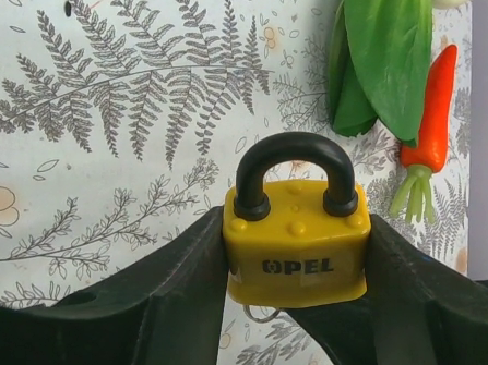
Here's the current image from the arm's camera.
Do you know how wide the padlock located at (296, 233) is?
Best guess: 4.3 cm.
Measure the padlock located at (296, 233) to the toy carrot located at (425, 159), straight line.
My estimate is 29.1 cm.
